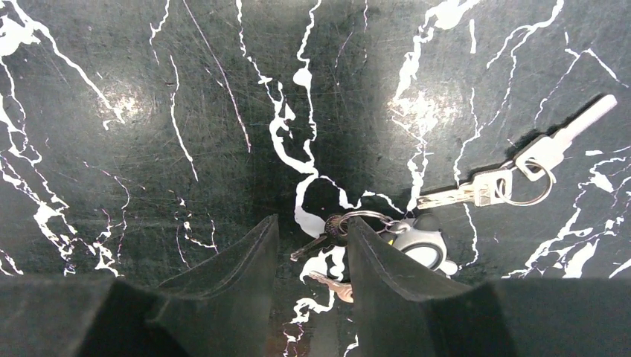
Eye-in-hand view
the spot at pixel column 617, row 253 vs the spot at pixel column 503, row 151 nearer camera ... the spot at pixel column 503, row 151
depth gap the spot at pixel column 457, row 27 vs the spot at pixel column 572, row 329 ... 8.4 cm
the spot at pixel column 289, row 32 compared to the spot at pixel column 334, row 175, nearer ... the spot at pixel column 289, row 32
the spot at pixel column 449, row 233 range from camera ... 15.7 cm
